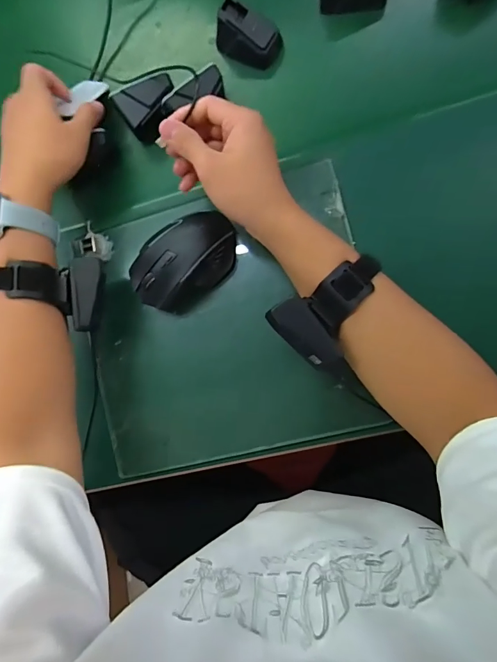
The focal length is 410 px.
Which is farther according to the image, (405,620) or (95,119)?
(95,119)

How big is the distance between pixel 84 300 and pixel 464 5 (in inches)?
18.64

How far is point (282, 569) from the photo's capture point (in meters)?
0.370

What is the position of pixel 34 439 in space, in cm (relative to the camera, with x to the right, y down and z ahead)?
(-18.4, 9.5, 34.6)

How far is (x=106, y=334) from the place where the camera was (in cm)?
45.3

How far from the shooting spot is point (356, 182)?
82.0cm

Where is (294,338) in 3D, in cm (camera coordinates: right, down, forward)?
(3.9, 0.8, 35.0)

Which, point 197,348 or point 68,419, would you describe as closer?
point 68,419

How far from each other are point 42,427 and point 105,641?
17.8 cm

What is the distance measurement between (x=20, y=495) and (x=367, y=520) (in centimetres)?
31.9

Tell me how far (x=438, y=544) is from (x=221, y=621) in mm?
176

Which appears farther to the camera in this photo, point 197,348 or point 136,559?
point 136,559

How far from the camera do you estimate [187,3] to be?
0.506m

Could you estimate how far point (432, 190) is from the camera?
0.678m

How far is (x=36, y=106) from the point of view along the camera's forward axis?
1.312ft

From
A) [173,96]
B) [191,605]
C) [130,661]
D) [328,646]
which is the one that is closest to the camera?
[130,661]

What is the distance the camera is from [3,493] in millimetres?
291

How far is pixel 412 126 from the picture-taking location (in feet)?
2.348

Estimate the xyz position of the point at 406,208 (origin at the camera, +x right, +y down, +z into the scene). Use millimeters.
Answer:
(275, -210, 725)

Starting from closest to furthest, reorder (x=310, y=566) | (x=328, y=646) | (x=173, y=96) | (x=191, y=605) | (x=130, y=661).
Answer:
(x=130, y=661)
(x=328, y=646)
(x=191, y=605)
(x=310, y=566)
(x=173, y=96)

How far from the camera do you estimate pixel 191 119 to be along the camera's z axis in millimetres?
374

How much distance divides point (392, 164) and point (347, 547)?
0.652 m

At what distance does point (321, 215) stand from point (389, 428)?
8.74 inches
